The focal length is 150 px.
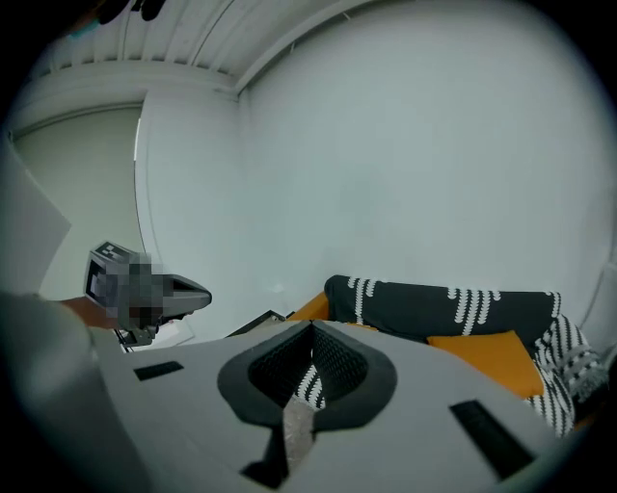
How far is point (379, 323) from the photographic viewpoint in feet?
2.524

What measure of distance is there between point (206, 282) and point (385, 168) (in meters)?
1.509

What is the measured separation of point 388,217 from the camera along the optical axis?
0.717m

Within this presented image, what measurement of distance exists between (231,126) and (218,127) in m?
0.152

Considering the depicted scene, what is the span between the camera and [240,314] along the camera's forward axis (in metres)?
1.288

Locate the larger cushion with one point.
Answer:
(492, 355)

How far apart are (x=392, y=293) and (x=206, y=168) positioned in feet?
5.545

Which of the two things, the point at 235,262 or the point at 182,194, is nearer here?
the point at 182,194

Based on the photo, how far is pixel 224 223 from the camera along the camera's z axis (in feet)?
3.823

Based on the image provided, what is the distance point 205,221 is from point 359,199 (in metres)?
1.181

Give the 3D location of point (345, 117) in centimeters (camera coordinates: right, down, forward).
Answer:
(21.0, -79.7, 69.2)

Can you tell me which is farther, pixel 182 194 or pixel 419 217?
pixel 182 194

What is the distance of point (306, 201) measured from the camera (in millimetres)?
1004

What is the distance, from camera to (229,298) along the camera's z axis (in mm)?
1209

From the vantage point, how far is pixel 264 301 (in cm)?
149.5

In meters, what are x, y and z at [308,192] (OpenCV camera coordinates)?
(-0.021, -0.399, 0.976)

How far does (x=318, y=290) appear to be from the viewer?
1120 mm
